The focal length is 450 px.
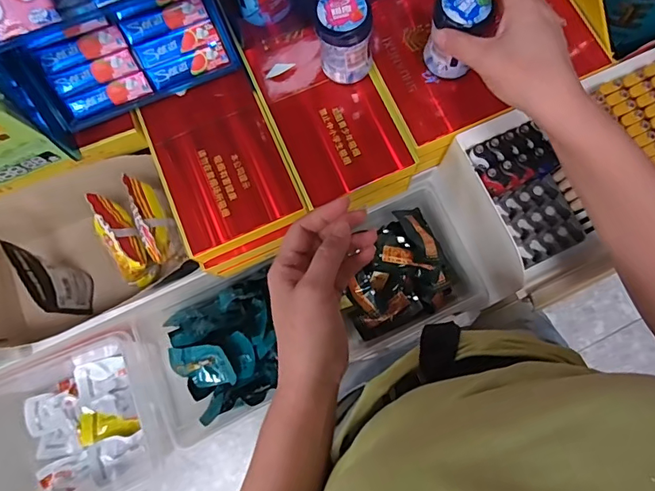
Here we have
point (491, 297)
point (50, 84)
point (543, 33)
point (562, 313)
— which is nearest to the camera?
point (543, 33)

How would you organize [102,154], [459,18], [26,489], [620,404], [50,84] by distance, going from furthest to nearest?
[26,489], [102,154], [50,84], [459,18], [620,404]

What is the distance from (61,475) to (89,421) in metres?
0.069

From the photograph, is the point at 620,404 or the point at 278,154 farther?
the point at 278,154

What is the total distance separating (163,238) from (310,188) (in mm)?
144

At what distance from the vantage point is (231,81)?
42.8cm

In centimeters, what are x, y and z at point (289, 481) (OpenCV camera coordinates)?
(-2.3, 15.6, 32.1)

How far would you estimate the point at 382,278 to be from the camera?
0.575 meters

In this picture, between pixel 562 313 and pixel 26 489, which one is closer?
pixel 26 489

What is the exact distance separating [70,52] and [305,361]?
32.0cm

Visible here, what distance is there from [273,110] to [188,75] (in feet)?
0.273

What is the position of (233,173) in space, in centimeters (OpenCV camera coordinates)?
(-8.3, -6.7, 41.2)

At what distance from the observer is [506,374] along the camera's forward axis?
0.313 m

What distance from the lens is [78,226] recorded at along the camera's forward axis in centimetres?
53.0

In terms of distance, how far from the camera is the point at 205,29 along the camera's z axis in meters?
0.395

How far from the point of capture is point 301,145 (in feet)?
1.347

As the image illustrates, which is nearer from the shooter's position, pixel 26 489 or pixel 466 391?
pixel 466 391

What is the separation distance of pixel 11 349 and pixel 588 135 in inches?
21.47

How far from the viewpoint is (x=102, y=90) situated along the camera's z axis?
405 mm

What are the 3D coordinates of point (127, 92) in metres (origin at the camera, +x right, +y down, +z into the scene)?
(-0.177, -0.138, 0.406)

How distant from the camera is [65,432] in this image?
0.604 meters

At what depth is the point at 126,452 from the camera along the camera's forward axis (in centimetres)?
58.5

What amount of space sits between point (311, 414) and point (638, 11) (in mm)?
472
